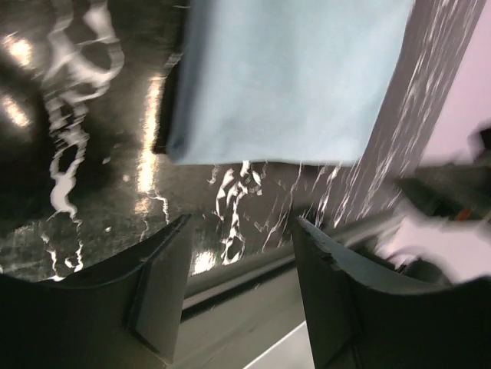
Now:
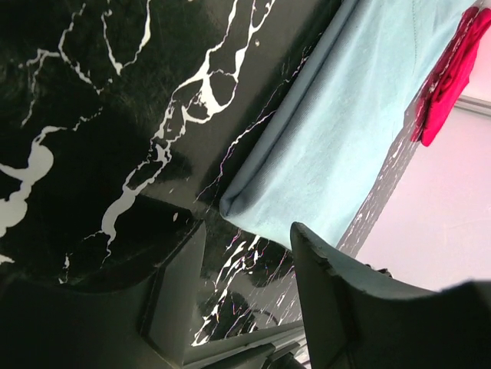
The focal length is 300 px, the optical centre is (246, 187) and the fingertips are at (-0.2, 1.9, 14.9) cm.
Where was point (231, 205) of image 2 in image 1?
[176, 151]
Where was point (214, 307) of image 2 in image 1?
[230, 231]
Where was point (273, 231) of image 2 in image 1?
[251, 154]
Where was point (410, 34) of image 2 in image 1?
out of view
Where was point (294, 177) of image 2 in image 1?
[250, 95]
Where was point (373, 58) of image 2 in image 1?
out of view
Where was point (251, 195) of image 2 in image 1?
[189, 137]
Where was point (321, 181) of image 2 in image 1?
[287, 88]
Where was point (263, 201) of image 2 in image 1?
[215, 134]
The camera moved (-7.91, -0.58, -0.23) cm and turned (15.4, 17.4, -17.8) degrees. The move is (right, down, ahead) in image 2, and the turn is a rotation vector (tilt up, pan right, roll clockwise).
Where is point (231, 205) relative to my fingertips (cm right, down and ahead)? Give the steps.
Match in image 1: (176, 151)
Lens distortion: small
Without the rotation = (176, 151) rotated by (-15.4, -17.4, 17.8) degrees = (75, 194)
Shift in x = 75 − 231 = -156 px
Pixels from centre = 75 − 246 = -171 px
Depth = (focal length × move right − pixels from centre × move ahead) ÷ shift = (300 × (-7.91) − (-171) × (-0.23)) ÷ (-156) = (-2373 − 39.33) ÷ (-156) = -2412.33 ÷ (-156) = 15.5 cm
Right of the camera = (x − centre x) × depth ÷ focal length = (231 − 246) × 15.5 ÷ 300 = -0.8 cm
Down from the camera = (y − centre y) × depth ÷ focal length = (205 − 187) × 15.5 ÷ 300 = 0.9 cm
From the fingertips = (right, down, depth) − fingertips = (-0.8, 0.9, 15.5) − (-0.2, 1.9, 14.9) = (-0.6, -1.0, 0.6) cm
Between the fingers? maybe
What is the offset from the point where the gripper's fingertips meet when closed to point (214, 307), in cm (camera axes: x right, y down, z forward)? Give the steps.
Match in image 1: (230, 231)
Lens distortion: small
Without the rotation = (230, 231) rotated by (-15.4, -17.4, 17.8) degrees = (101, 301)
Shift in x = 101 − 214 = -113 px
Pixels from centre = 101 − 246 = -145 px
Depth = (focal length × move right − pixels from centre × move ahead) ÷ shift = (300 × (-7.91) − (-145) × (-0.23)) ÷ (-113) = (-2373 − 33.35) ÷ (-113) = -2406.35 ÷ (-113) = 21.3 cm
Right of the camera = (x − centre x) × depth ÷ focal length = (214 − 246) × 21.3 ÷ 300 = -2.3 cm
Down from the camera = (y − centre y) × depth ÷ focal length = (307 − 187) × 21.3 ÷ 300 = 8.5 cm
From the fingertips = (right, down, depth) − fingertips = (-2.3, 8.5, 21.3) − (-0.2, 1.9, 14.9) = (-2.1, 6.6, 6.4) cm
Between the fingers? no
